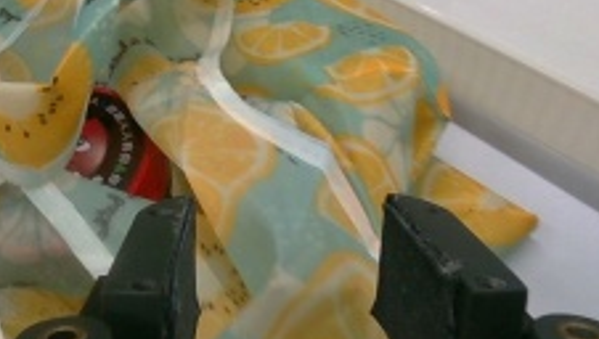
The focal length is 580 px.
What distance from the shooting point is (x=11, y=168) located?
0.482 ft

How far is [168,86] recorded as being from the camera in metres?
0.17

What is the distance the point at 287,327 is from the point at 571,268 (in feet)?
0.45

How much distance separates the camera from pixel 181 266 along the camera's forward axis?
85 millimetres

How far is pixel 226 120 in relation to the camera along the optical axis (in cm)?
15.3

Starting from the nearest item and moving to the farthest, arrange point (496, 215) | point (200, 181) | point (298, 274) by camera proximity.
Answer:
point (298, 274)
point (200, 181)
point (496, 215)

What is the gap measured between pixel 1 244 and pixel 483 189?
167 millimetres

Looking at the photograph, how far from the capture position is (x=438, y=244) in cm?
8.6

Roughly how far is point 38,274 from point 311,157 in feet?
0.28

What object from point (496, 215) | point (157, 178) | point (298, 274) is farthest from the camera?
point (496, 215)

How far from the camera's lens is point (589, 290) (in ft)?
0.67

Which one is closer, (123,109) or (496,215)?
(123,109)

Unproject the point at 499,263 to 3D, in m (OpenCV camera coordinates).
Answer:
(0.027, 0.013, 0.080)

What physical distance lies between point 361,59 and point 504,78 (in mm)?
84

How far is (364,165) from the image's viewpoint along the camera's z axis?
16.3 cm

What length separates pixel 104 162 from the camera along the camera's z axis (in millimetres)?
165

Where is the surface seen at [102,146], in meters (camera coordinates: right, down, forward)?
(-0.059, -0.007, 0.169)

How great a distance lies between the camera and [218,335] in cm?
12.0

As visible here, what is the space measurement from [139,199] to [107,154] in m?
0.02

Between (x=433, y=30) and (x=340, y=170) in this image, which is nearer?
(x=340, y=170)

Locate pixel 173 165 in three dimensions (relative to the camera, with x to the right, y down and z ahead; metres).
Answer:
(-0.038, -0.001, 0.170)

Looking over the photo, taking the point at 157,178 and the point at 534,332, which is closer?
the point at 534,332
